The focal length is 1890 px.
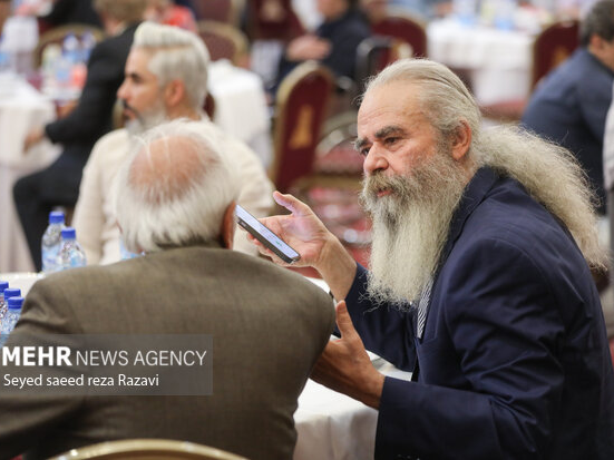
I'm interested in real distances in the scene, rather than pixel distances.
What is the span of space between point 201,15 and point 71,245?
14794 millimetres

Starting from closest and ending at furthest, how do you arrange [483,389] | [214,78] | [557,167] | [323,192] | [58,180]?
[483,389], [557,167], [58,180], [214,78], [323,192]

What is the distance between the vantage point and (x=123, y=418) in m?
2.95

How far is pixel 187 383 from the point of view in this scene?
3.04 m

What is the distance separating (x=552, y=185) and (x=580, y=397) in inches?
21.9

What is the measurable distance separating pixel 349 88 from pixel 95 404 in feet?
32.5

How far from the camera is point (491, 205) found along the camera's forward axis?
3861 millimetres

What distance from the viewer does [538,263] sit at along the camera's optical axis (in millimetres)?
3541

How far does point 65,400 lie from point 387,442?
36.7 inches

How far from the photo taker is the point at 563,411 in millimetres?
3673

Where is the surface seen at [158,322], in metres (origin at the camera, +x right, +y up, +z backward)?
(-0.24, -0.15, -3.01)

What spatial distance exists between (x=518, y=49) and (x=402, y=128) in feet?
36.8

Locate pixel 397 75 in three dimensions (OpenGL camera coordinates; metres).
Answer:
(0.20, 0.33, -4.08)

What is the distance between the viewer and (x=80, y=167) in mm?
8540

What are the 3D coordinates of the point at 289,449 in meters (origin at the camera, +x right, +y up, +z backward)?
(-0.03, -0.37, -3.21)

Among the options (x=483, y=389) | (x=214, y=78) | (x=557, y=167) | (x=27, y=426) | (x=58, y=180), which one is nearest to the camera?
(x=27, y=426)

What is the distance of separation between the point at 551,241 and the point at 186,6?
1214 cm

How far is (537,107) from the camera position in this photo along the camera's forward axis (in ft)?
26.5

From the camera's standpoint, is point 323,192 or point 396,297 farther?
point 323,192

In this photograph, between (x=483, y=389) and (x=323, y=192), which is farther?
(x=323, y=192)

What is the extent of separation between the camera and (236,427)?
3.06 meters

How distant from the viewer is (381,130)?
403cm
